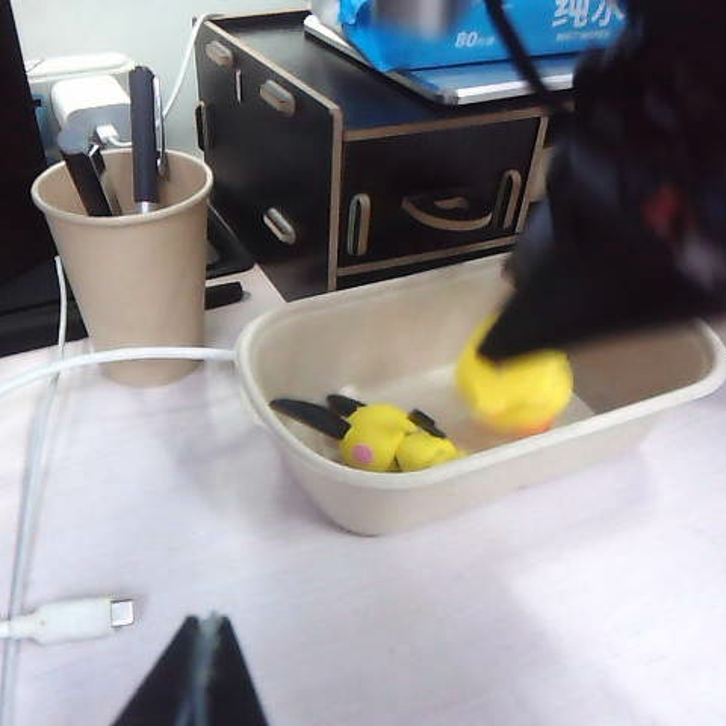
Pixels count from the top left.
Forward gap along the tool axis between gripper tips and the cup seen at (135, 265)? Roughly 7.9 inches.
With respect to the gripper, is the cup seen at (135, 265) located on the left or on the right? Left.
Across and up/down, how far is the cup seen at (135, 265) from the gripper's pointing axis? Left: 2.0 inches / down: 0.8 inches.
